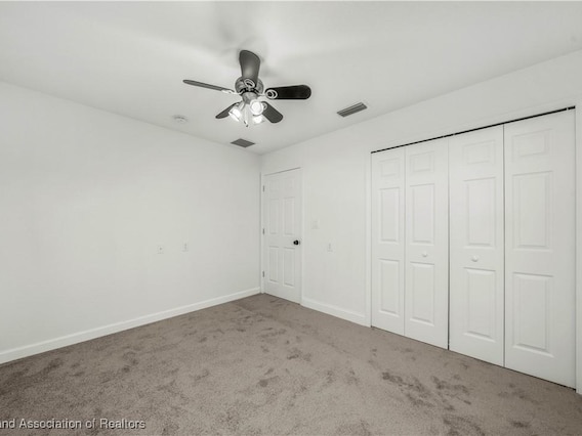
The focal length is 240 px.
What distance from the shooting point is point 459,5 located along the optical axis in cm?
146

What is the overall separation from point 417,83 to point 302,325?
293cm

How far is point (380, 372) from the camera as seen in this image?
2067 millimetres

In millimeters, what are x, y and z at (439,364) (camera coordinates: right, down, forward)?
(1345, 1341, 2176)

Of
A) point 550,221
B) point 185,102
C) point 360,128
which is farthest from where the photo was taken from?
point 360,128

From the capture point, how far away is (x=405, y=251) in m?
2.74

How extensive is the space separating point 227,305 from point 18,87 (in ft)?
11.3

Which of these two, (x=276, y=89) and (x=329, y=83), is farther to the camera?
(x=329, y=83)

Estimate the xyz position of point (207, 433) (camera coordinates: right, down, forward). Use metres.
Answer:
(-0.52, 1.33, 1.45)

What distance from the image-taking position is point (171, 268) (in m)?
3.28

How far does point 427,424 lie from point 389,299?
139 centimetres

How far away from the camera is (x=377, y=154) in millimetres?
2963

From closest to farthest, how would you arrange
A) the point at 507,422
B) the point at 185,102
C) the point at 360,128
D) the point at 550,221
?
the point at 507,422
the point at 550,221
the point at 185,102
the point at 360,128

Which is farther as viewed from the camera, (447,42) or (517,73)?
(517,73)

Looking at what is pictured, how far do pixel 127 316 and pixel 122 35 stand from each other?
2.91m

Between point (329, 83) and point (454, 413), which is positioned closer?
point (454, 413)

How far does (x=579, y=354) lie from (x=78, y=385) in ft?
12.7

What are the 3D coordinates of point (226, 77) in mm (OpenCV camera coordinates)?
(-576, -1258, 2099)

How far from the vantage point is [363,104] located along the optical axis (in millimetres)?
2628

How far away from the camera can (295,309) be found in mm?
3554

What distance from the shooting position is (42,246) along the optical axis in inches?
91.8

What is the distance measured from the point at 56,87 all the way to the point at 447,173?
3.98m

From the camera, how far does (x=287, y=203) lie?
402 centimetres
